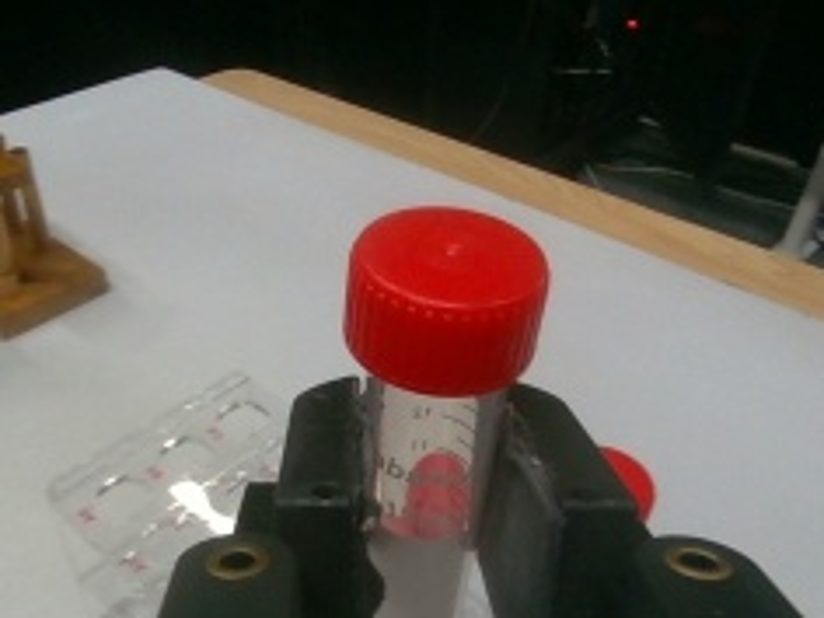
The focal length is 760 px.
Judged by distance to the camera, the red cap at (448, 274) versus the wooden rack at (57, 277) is closer.
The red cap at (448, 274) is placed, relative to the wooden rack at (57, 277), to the right in this shot.
